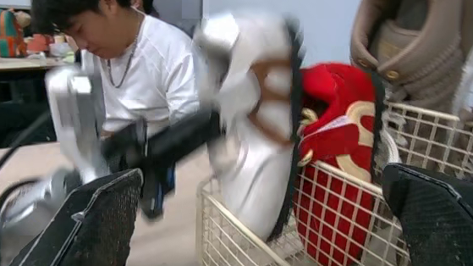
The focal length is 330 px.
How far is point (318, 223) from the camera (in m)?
0.25
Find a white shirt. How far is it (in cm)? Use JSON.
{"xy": [157, 90], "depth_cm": 94.1}
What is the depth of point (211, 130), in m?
0.23
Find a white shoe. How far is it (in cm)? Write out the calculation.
Pixel: (250, 80)
Edge pixels: (244, 15), (262, 238)
Apparent span = √((262 − 244)² + (238 − 15)²) = 224 px
Physical span ≈ 14.5 cm
Distance from the camera = focal length × physical span / apparent span = 330 × 14.5 / 224 = 21.4 cm
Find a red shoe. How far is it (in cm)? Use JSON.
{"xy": [340, 128], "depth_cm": 22.3}
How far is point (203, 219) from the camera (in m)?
0.29
